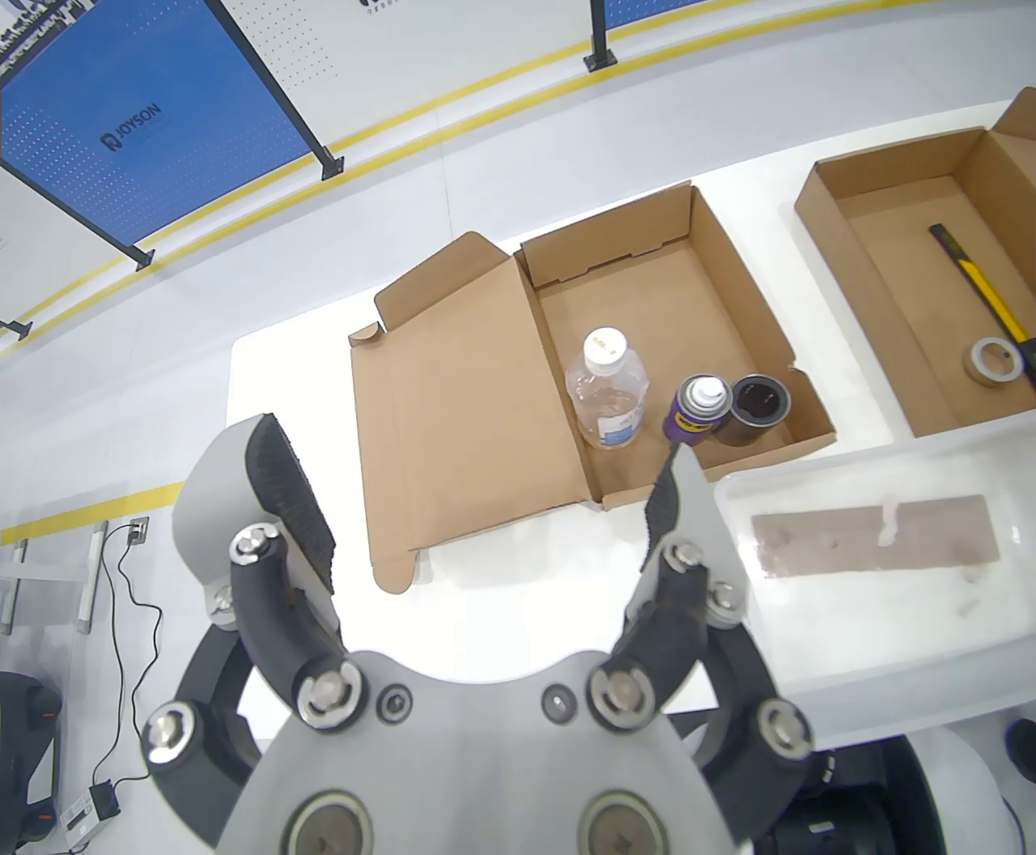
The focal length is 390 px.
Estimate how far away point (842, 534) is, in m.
0.349
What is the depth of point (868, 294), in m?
0.366
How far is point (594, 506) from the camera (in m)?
0.379
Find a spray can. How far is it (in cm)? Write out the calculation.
Location: (702, 399)
Edge pixels: (673, 399), (723, 421)
Span in the image = sqrt((723 - 673)**2 + (421 - 399)**2) = 55 px
Real span ~ 4.5 cm
Depth = focal length * real span / span in the image = 390 * 4.5 / 55 = 31.9 cm
